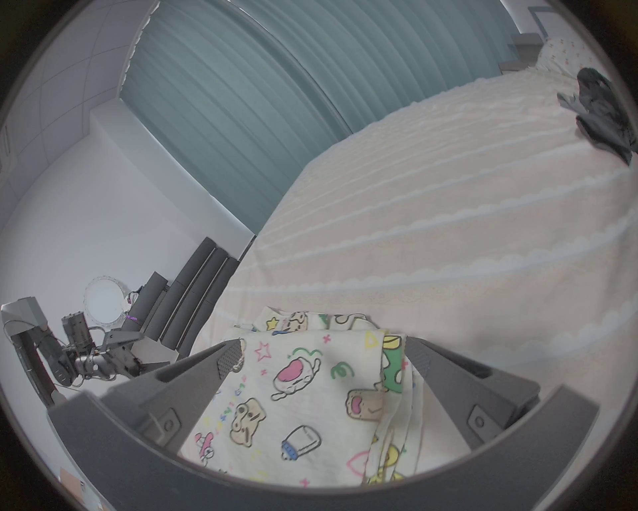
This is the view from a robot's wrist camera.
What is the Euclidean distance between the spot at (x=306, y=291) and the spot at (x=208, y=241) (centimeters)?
195.1 cm.
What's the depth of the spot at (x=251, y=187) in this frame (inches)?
67.5 in.
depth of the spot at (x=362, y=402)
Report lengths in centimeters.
9.9 cm.
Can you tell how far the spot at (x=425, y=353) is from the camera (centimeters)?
6.9 cm.
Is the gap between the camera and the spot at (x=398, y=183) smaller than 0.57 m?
Yes.
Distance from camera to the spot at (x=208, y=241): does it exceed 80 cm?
Yes.
